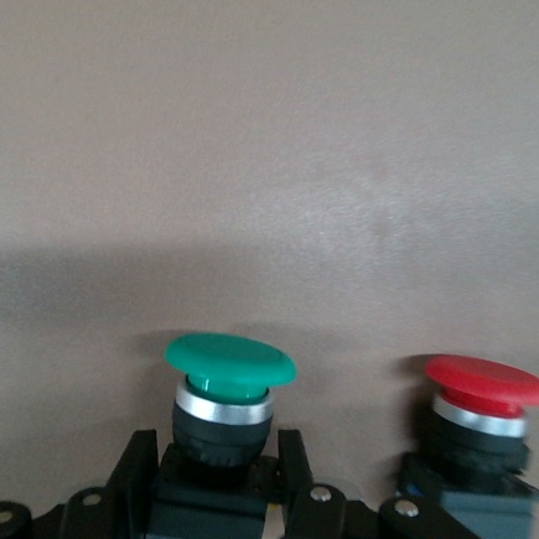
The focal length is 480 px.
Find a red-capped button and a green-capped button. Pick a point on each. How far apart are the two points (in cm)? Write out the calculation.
Red-capped button: at (483, 387), depth ≈ 15.0 cm
Green-capped button: at (229, 368), depth ≈ 13.7 cm
Offset across the image ≈ 8.0 cm
Depth offset = 15.0 - 13.7 = 1.3 cm
Total distance = √(offset across the image² + depth offset²) = √(8.0² + 1.3²) = 8.1 cm
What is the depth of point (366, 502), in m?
0.176
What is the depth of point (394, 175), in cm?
17.1
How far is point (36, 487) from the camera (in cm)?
17.0
